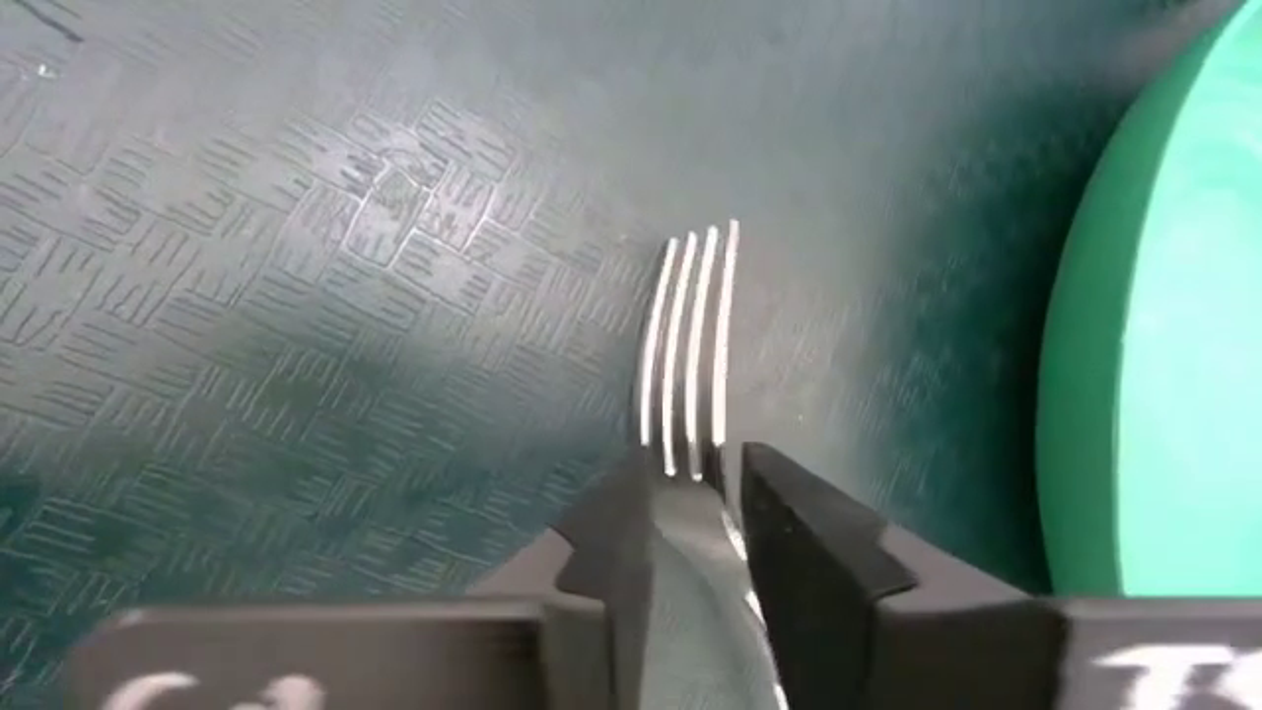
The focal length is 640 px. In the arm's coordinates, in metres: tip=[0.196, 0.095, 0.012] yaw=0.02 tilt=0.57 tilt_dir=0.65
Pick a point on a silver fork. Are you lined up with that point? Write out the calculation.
Silver fork: pixel (691, 355)
Spot straight below the gripper: (640, 454)
Error right in the image: about 0.009 m
Error up in the image: about 0.020 m
Image right, in the arm's axes = (cos(yaw), sin(yaw)) = (cos(0.02), sin(0.02)) = (1.000, 0.020)
Image up, in the arm's axes = (-sin(yaw), cos(yaw)) = (-0.020, 1.000)
Move = error right * image right + error up * image up = 0.009 * (1.000, 0.020) + 0.020 * (-0.020, 1.000) = (0.009, 0.020) m
Target = tip + move = (0.196, 0.095) + (0.009, 0.020) = (0.205, 0.115) m
Distance to move = sqrt(0.009^2 + 0.020^2) = 0.022 m
Lined up (within 0.02 m)? 0.022 >= 0.02, so no
